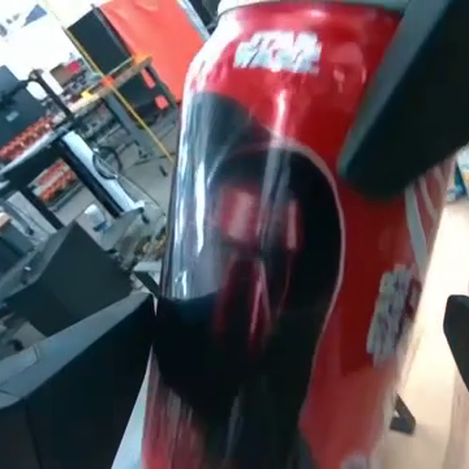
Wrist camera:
how far from the red cola can are the gripper tips right now
Answer in millimetres.
33
